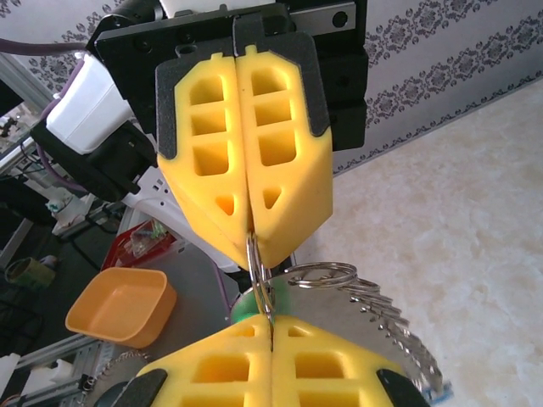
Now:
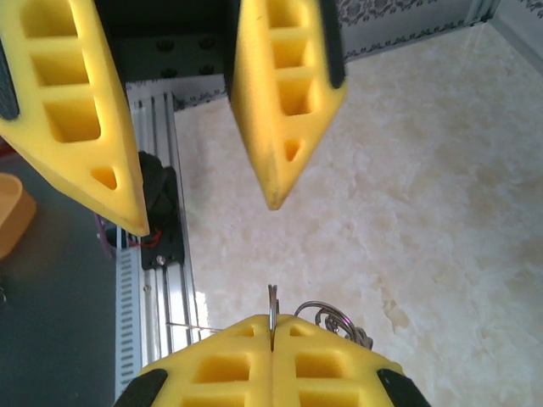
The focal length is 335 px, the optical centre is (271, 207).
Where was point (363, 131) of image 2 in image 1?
[475, 186]
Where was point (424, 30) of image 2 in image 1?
[524, 78]
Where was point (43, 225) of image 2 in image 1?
[182, 313]
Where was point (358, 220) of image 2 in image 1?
[491, 280]
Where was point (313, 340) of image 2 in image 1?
on the gripper
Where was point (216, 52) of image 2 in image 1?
moved
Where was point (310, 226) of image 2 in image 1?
[434, 293]
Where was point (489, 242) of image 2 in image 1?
out of view
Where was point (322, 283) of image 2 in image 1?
[462, 357]
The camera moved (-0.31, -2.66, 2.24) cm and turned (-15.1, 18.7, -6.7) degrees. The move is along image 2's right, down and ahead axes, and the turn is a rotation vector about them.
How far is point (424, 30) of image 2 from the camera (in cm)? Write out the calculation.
Same point in image 1: (524, 78)
Lens distortion: small
Without the rotation = (524, 78) rotated by (15.1, -18.7, 6.7) degrees = (418, 23)
Shift in y = 23 - 30 = -7 px, too small to triangulate
Depth by eye ~ 77.9 cm
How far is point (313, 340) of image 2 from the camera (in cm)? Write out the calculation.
Same point in image 1: it moves with the camera, so can't triangulate
Depth by eye ~ 7.5 cm
